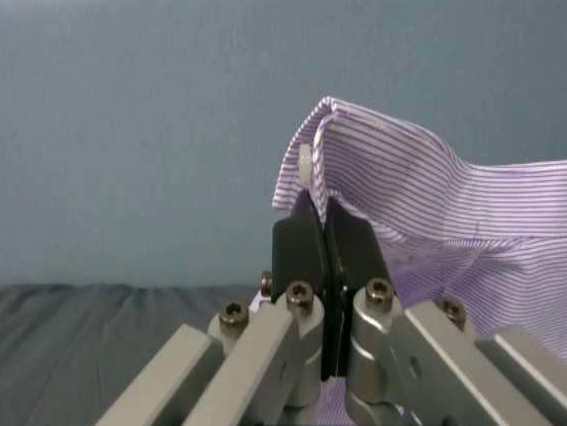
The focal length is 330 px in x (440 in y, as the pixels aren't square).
Need depth of the striped fabric at 448,214 from the camera. I need it in inches.
Answer:
Approximately 5.8 in.
Is the spot at pixel 532,360 or the spot at pixel 208,286 the nearer one?
Answer:
The spot at pixel 532,360.
So how far is the spot at pixel 482,37 from the striped fabric at 448,214? I need it in inches.
Answer:
Approximately 12.7 in.
From the spot at pixel 319,251, how far is the spot at pixel 532,360? I need it in inches.
Answer:
Approximately 2.4 in.
Which is the far one, the spot at pixel 138,254 or the spot at pixel 482,37?
Answer:
The spot at pixel 138,254.
